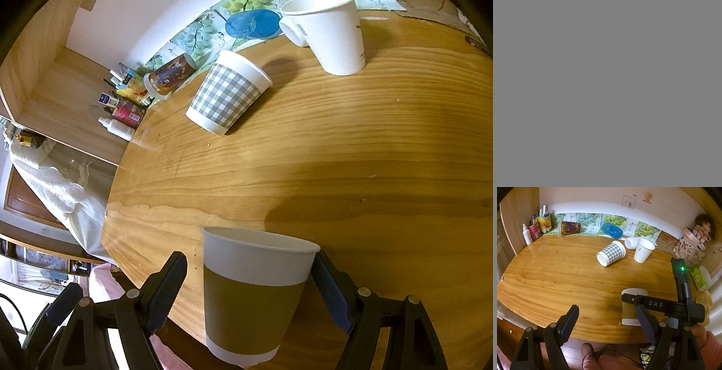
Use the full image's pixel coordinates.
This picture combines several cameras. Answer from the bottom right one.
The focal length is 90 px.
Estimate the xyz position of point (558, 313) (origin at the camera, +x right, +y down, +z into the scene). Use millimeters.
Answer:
(-136, 92, 208)

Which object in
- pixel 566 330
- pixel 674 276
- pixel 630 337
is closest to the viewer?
pixel 566 330

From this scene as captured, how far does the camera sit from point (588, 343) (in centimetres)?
72.3

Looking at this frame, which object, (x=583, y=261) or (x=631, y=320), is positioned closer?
(x=631, y=320)

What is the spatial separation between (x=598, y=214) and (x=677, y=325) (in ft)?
1.84

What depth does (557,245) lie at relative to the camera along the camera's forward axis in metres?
0.36

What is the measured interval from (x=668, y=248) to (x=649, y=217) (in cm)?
26.1

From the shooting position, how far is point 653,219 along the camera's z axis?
0.41 m

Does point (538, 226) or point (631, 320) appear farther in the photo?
point (538, 226)

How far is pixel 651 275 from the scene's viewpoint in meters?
0.34

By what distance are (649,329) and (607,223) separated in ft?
1.62

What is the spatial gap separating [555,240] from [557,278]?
0.850ft

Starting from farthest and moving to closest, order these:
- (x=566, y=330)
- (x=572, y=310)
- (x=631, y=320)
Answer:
1. (x=631, y=320)
2. (x=572, y=310)
3. (x=566, y=330)

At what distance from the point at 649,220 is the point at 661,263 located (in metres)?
0.27

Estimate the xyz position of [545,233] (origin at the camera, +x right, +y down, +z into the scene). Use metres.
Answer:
(-0.400, -0.287, 0.426)

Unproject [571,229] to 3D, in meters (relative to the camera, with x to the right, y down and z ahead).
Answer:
(-0.189, -0.251, 0.397)

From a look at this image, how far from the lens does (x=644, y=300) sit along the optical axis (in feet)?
0.44

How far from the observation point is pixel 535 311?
0.19m

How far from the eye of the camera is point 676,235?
1.484 feet

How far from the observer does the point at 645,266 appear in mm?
367

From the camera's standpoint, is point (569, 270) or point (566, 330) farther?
point (569, 270)

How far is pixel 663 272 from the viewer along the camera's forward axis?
0.37 meters

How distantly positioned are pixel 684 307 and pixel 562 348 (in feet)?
3.38
